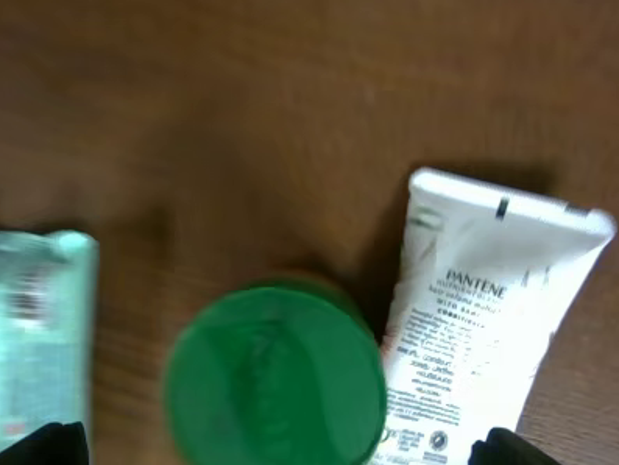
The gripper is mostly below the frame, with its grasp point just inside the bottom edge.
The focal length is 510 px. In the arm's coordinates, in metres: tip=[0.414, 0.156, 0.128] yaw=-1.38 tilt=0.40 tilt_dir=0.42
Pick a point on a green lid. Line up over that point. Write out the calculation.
Green lid: at (276, 383)
Where the gripper would land: (287, 385)
Error right in the image ≈ -0.004 m
Error up in the image ≈ 0.001 m
Image right, in the arm's axes = (cos(yaw), sin(yaw)) = (cos(-1.38), sin(-1.38)) = (0.190, -0.982)
Image up, in the arm's axes = (-sin(yaw), cos(yaw)) = (0.982, 0.190)
Move = error right * image right + error up * image up = -0.004 * (0.190, -0.982) + 0.001 * (0.982, 0.190) = (0.000, 0.004) m
Target = tip + move = (0.414, 0.156) + (0.000, 0.004) = (0.414, 0.160) m
Distance to move = sqrt(0.000^2 + 0.004^2) = 0.004 m
Lined up before moving (within 0.02 m)? 0.004 < 0.02, so yes
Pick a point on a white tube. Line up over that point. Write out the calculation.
White tube: at (501, 245)
Where the gripper would land: (287, 385)
Error right in the image ≈ 0.077 m
Error up in the image ≈ 0.041 m
Image right, in the arm's axes = (cos(yaw), sin(yaw)) = (cos(-1.38), sin(-1.38)) = (0.190, -0.982)
Image up, in the arm's axes = (-sin(yaw), cos(yaw)) = (0.982, 0.190)
Move = error right * image right + error up * image up = 0.077 * (0.190, -0.982) + 0.041 * (0.982, 0.190) = (0.055, -0.068) m
Target = tip + move = (0.414, 0.156) + (0.055, -0.068) = (0.469, 0.088) m
Distance to move = sqrt(0.055^2 + (-0.068)^2) = 0.087 m
Lined up before moving (within 0.02 m)? 0.087 >= 0.02, so no
